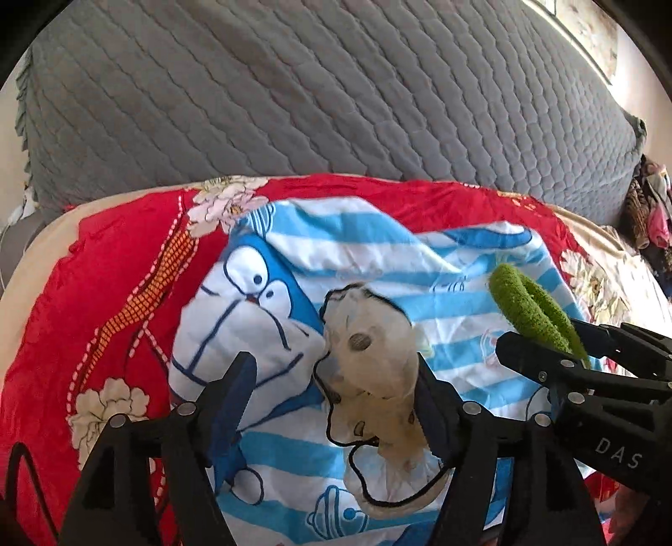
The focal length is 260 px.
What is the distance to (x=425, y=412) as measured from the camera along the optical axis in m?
0.084

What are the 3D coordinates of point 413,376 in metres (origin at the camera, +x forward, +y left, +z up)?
(0.095, -0.032, -0.035)

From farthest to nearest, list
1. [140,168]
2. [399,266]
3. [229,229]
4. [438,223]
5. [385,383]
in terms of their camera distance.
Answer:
[140,168] > [438,223] > [229,229] > [399,266] > [385,383]

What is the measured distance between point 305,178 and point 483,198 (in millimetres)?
267

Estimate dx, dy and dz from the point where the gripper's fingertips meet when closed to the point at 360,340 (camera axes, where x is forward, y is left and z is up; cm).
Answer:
(-2.7, -1.2, 1.3)

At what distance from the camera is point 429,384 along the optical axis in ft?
0.286

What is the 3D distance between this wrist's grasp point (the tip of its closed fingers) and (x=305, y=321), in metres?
0.064

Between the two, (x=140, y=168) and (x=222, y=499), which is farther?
(x=140, y=168)

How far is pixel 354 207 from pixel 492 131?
44.2 centimetres

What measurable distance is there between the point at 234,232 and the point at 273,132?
25.9 cm

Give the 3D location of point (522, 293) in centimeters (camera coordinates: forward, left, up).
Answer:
(11.4, -10.4, -0.3)

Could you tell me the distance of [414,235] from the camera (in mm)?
185

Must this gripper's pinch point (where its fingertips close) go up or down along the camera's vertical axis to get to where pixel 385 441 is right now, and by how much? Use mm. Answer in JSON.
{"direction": "down", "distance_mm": 34}

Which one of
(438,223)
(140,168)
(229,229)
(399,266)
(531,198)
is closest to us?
(399,266)

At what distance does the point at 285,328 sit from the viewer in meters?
0.156

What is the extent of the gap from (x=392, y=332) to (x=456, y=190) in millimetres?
319

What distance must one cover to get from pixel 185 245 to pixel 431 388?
0.246 metres

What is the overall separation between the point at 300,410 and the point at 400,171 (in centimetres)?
41.3

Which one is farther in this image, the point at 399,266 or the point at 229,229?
the point at 229,229

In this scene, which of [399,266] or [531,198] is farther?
[531,198]

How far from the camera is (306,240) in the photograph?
0.180 metres

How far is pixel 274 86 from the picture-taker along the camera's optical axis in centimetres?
28.9

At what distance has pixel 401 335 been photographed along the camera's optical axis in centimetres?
10.3

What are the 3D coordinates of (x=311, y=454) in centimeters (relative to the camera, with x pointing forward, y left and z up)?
(12.8, 1.2, -9.6)

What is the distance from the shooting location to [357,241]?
18.3cm

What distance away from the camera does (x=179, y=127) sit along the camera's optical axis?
294 millimetres

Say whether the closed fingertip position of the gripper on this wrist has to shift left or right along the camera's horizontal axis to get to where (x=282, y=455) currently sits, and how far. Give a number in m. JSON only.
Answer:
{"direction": "left", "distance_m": 0.029}
